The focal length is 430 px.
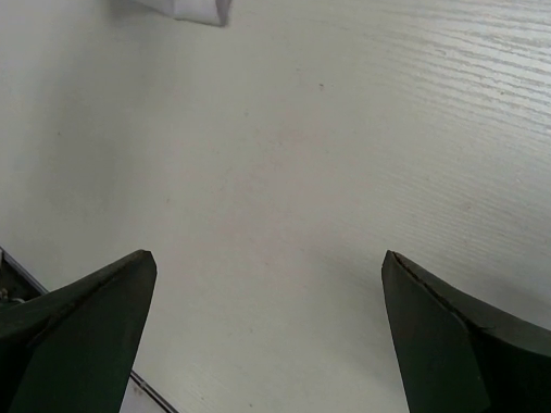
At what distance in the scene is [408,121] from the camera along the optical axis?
26.9 centimetres

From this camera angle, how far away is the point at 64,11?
0.482 m

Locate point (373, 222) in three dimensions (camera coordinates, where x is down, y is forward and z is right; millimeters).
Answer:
(11, 288, 67)

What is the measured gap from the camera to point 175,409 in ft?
1.408

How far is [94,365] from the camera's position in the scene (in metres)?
0.104

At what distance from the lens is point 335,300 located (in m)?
0.311

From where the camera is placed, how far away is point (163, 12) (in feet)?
1.263

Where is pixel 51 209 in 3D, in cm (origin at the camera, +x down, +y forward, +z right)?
(0.3, 53.6, -28.0)

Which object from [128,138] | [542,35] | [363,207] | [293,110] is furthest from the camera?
[128,138]

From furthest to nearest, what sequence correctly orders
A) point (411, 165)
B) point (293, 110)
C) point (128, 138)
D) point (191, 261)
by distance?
point (128, 138), point (191, 261), point (293, 110), point (411, 165)

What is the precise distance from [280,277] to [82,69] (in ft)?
1.075

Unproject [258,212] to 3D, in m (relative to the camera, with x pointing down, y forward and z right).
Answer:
(0.005, 0.346, -0.014)

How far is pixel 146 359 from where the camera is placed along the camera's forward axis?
449 millimetres

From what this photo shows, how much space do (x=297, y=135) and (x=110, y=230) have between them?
0.259 m

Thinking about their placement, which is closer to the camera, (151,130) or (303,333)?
(303,333)

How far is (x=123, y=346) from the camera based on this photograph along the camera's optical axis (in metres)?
0.122

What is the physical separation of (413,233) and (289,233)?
0.097 m

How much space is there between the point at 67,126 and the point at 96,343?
0.456 metres

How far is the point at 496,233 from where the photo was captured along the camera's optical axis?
24.4cm

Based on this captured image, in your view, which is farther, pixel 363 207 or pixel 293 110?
pixel 293 110

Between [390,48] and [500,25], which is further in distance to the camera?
[390,48]

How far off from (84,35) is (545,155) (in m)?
0.454

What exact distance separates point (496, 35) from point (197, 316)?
12.76 inches
